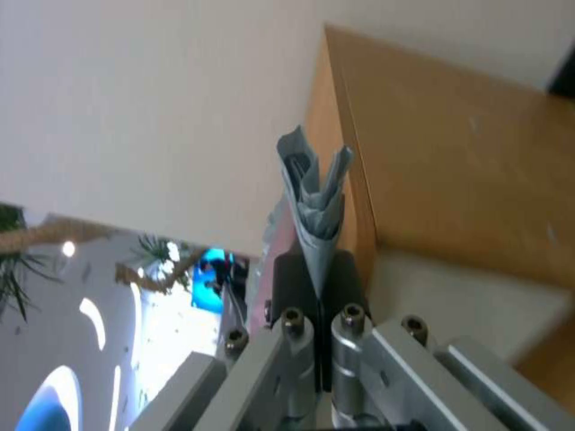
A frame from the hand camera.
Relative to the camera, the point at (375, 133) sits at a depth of 25 cm.
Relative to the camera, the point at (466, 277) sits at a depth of 19 cm.
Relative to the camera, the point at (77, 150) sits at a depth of 56 cm.
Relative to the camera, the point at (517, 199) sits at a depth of 23 cm.
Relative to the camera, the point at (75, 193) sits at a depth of 61 cm.
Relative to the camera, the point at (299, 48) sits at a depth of 47 cm.
